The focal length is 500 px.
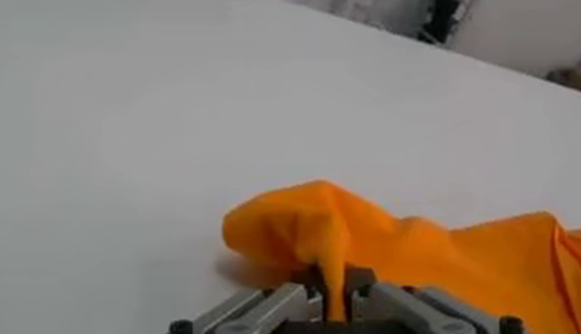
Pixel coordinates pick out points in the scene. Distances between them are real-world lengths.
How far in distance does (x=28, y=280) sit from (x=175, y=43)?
0.257m

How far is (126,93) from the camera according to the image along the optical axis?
0.338m

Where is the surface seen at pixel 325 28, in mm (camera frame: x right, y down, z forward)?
(41, -160, 575)

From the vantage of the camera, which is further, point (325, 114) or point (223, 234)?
point (325, 114)

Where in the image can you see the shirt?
(530, 283)

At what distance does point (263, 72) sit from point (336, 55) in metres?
0.117

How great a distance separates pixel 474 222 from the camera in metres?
0.362

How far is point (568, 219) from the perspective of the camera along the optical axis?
416 mm

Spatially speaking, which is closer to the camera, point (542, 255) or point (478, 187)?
point (542, 255)

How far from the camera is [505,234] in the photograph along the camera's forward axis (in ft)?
1.022

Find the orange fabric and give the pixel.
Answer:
[332,270]

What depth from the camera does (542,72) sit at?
233.1 centimetres

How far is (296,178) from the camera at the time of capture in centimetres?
32.8

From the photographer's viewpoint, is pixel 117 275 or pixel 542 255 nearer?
pixel 117 275

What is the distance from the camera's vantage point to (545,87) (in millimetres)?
706

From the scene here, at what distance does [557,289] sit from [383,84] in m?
0.271

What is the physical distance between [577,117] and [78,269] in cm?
65.1

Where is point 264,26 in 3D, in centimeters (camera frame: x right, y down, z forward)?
(-2.6, -14.4, 51.5)

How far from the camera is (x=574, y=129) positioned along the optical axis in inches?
23.94
